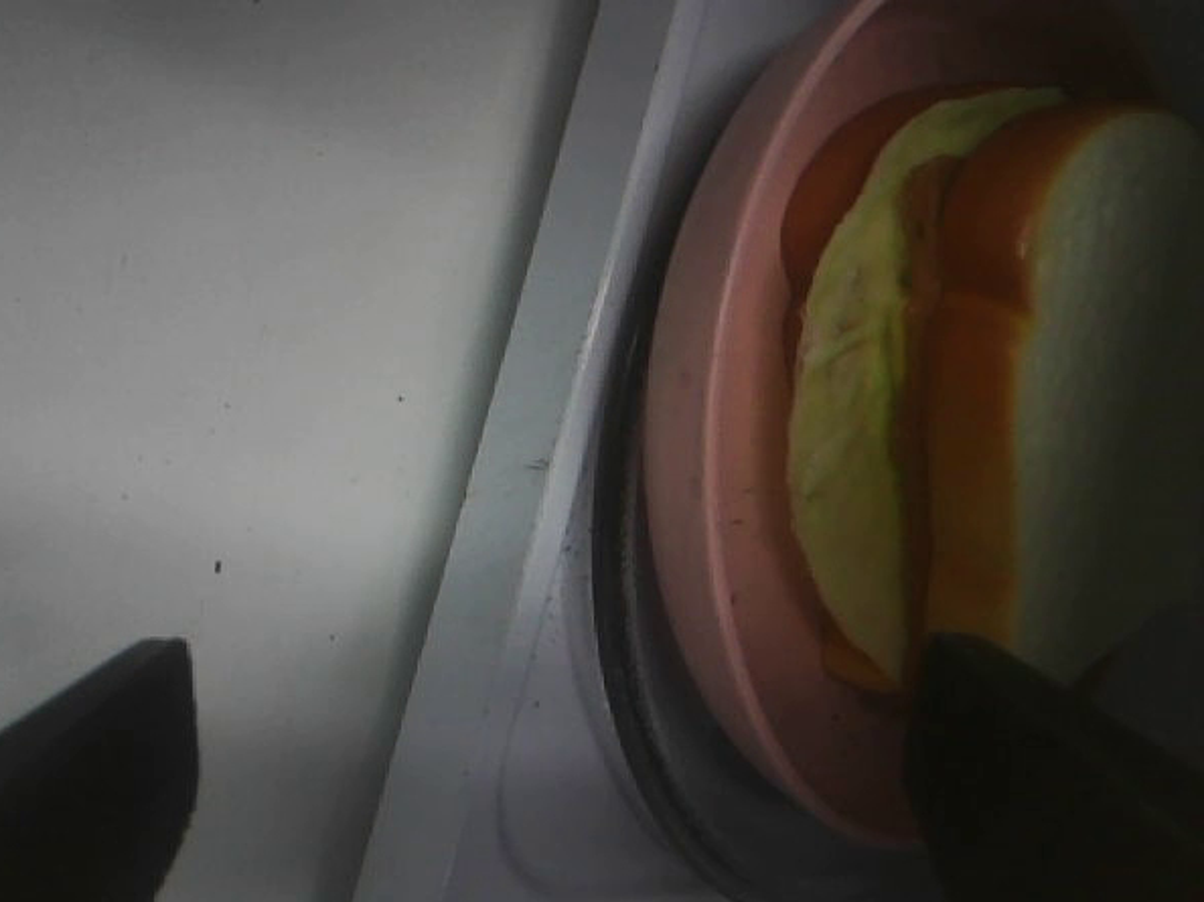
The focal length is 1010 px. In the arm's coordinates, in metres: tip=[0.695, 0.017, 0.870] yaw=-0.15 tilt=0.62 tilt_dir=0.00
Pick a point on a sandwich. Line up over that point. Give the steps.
Sandwich: pixel (1042, 365)
Going straight down, the gripper lands at: (211, 462)
Offset right in the image ≈ 0.145 m
Offset up in the image ≈ 0.021 m
Image right, in the arm's axes = (cos(yaw), sin(yaw)) = (cos(-0.15), sin(-0.15)) = (0.989, -0.149)
Image up, in the arm's axes = (-sin(yaw), cos(yaw)) = (0.149, 0.989)
Move = offset right × image right + offset up × image up = 0.145 × (0.989, -0.149) + 0.021 × (0.149, 0.989) = (0.147, -0.001) m
New position = tip + move = (0.695, 0.017) + (0.147, -0.001) = (0.842, 0.016) m
Length of the move = √(0.147² + (-0.001)²) = 0.147 m
Lined up before the move (within 0.02 m)? 0.147 ≥ 0.02, so no
